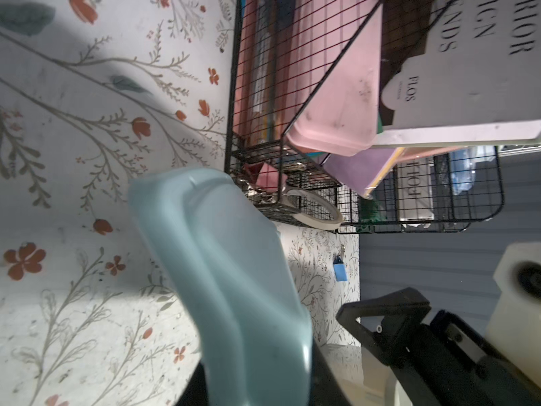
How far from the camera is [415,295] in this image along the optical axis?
0.663 feet

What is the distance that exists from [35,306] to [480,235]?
95.5 cm

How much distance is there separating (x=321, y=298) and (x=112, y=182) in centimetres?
43.5

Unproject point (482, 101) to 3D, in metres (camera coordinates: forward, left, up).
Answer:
(0.212, -0.186, 0.084)

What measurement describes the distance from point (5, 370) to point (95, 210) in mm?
83

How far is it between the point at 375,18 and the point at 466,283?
30.18 inches

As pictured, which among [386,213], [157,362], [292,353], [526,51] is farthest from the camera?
[386,213]

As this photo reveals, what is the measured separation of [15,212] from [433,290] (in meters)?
0.926

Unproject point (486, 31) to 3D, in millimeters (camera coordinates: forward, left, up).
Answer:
(220, -197, 147)

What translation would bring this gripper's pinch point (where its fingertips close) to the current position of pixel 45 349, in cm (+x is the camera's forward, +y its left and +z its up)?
(2.2, 11.8, -2.5)

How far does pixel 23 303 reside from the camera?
111mm

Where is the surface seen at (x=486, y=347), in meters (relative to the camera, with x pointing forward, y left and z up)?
(0.159, -0.142, -0.089)

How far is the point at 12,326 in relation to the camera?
0.107 m

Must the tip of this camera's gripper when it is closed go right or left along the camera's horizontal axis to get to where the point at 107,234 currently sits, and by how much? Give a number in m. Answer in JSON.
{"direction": "left", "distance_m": 0.104}

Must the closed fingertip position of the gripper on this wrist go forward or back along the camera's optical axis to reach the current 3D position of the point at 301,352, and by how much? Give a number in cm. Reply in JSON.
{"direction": "back", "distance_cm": 3.0}

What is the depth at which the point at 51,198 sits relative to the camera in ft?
0.401

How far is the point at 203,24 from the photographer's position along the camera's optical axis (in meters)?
0.230

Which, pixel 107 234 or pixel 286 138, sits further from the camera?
pixel 286 138

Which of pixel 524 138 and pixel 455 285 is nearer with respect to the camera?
pixel 524 138

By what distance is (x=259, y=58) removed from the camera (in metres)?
0.256

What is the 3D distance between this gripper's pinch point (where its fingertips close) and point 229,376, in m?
0.033

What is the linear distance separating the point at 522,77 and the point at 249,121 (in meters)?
0.236

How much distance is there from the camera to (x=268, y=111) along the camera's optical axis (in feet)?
0.773

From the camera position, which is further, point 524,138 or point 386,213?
point 386,213

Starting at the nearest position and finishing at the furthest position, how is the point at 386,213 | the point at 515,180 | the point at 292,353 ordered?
the point at 292,353 → the point at 386,213 → the point at 515,180

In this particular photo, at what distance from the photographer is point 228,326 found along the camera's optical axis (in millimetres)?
66

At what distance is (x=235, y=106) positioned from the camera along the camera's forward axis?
0.261m
